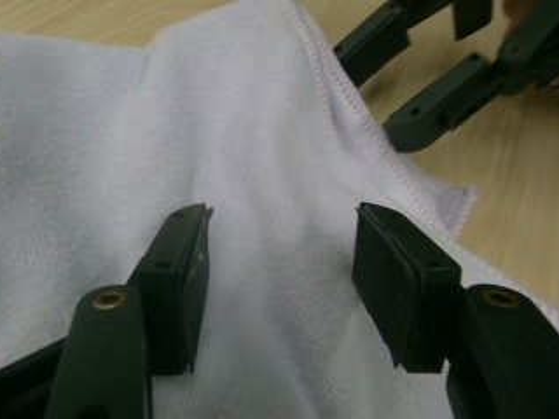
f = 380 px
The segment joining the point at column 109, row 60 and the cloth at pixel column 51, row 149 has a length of 5.5 cm.
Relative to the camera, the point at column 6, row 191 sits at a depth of 10.4 cm.
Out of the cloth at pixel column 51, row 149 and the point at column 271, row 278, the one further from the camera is the cloth at pixel column 51, row 149.
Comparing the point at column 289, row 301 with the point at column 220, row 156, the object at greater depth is the point at column 220, row 156.
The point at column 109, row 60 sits 15.8 cm from the camera.
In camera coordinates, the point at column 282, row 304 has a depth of 9.9 cm.
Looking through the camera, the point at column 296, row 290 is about 10.1 cm away.
